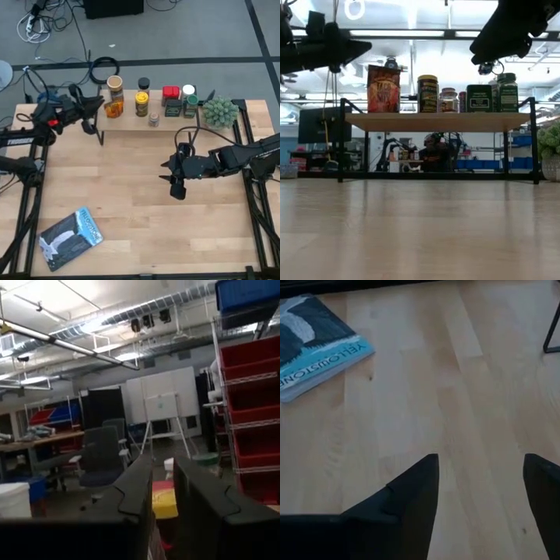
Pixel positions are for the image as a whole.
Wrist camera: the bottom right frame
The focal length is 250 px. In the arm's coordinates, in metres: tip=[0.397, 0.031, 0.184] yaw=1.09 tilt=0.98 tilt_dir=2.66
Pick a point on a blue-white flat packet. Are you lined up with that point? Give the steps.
Blue-white flat packet: pixel (299, 342)
Spot straight below the gripper: (468, 542)
Gap right in the image ≈ -0.267 m
Gap up in the image ≈ 0.289 m
Image right, in the arm's axes = (cos(yaw), sin(yaw)) = (cos(1.09), sin(1.09)) = (0.462, 0.887)
Image up, in the arm's axes = (-sin(yaw), cos(yaw)) = (-0.887, 0.462)
Move = gap right × image right + gap up × image up = -0.267 × (0.462, 0.887) + 0.289 × (-0.887, 0.462) = (-0.380, -0.103) m
Goal = tip + move = (0.397, 0.031) + (-0.380, -0.103) = (0.017, -0.072) m
Distance to move = √((-0.380)² + (-0.103)²) = 0.394 m
Lined up (within 0.02 m)? 0.394 ≥ 0.02, so no
